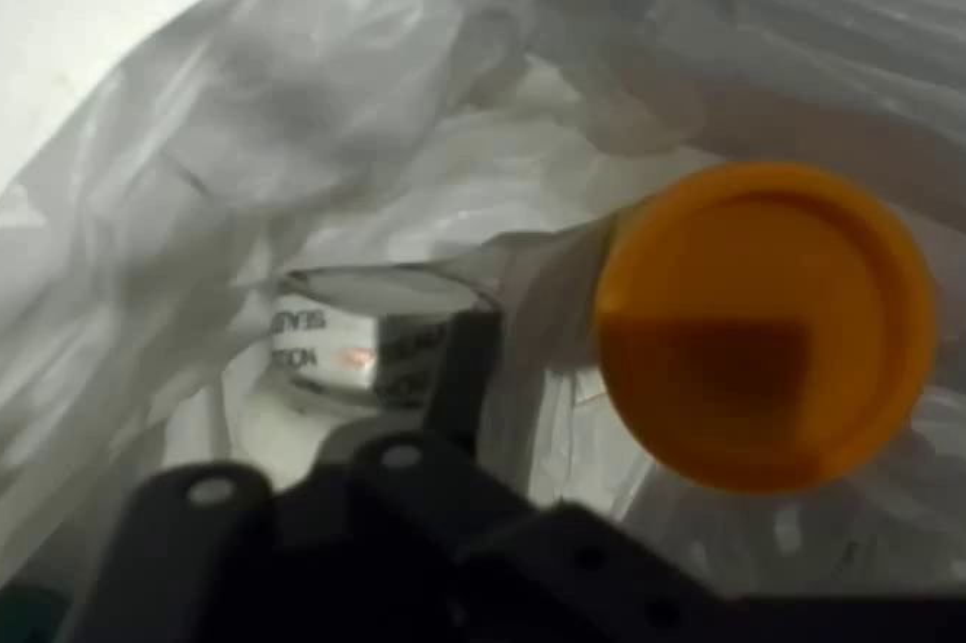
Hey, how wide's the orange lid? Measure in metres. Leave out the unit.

0.051

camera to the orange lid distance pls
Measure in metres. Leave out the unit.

0.160

